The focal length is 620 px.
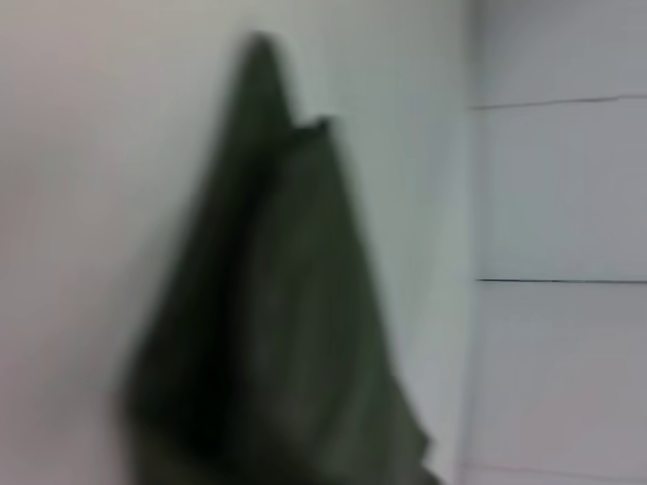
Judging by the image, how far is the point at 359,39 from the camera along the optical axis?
14.66 inches

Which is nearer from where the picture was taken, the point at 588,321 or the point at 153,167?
the point at 153,167

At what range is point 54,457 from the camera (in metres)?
0.15

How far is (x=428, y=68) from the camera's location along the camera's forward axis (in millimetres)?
580

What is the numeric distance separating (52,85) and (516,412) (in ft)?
3.27

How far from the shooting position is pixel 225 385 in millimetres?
211

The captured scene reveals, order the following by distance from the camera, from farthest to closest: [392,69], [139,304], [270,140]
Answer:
[392,69]
[270,140]
[139,304]

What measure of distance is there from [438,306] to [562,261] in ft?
1.84

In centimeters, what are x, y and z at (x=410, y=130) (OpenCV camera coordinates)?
(7.2, -9.3, 52.0)

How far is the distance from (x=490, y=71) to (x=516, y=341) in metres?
0.47

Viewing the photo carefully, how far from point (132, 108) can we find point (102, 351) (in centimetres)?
6.5

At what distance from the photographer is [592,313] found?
1.12 m

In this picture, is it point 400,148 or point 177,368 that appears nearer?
point 177,368

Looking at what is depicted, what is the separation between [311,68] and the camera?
298mm

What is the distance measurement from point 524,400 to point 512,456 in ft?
0.34

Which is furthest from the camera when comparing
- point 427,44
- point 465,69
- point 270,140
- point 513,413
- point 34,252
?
point 513,413

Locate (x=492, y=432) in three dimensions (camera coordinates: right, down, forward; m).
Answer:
(0.267, 0.302, 1.001)

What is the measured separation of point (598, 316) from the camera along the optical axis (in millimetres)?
1113

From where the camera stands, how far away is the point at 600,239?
1.11 metres

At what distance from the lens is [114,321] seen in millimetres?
167

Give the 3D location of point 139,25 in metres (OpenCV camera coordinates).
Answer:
(-0.050, -0.059, 0.173)

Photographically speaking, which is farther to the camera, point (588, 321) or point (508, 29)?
point (588, 321)

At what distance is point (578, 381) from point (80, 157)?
102.6 centimetres
